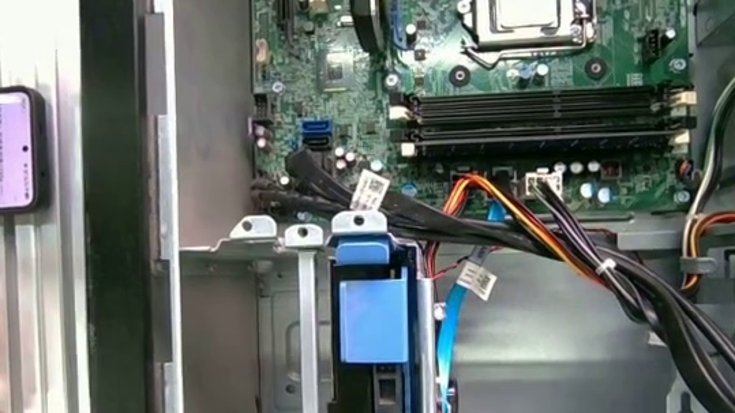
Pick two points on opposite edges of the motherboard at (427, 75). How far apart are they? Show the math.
Actual size ~ 24.3 cm
Edge pixels: (254, 75), (689, 75)
Apparent size = 689 - 254 = 435 px
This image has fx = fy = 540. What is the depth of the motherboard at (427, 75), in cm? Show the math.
Distance = focal length * actual size / apparent size = 540 * 24.3 / 435 = 30.2 cm
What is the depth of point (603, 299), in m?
0.314
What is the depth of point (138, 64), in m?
0.160
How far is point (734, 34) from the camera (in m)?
0.287
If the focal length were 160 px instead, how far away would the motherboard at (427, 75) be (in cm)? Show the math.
Distance = focal length * actual size / apparent size = 160 * 24.3 / 435 = 8.9 cm
